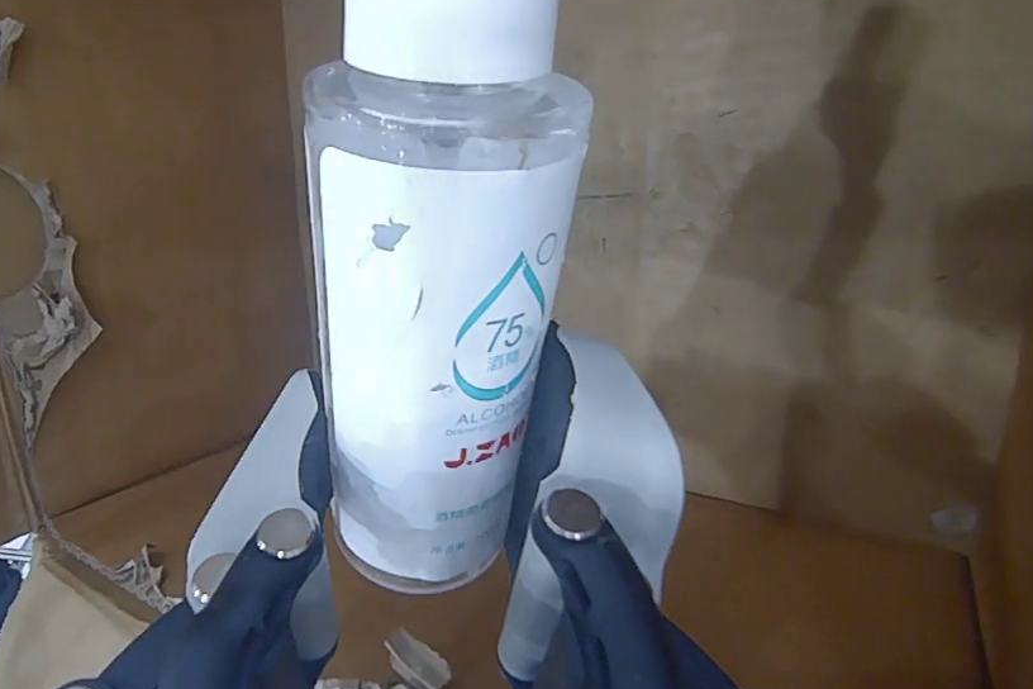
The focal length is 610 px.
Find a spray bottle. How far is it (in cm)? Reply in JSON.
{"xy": [442, 137], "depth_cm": 7.5}
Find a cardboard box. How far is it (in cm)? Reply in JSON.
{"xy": [920, 48], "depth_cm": 15.5}
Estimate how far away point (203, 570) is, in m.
0.09
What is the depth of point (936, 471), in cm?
18.2
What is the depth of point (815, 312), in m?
0.19
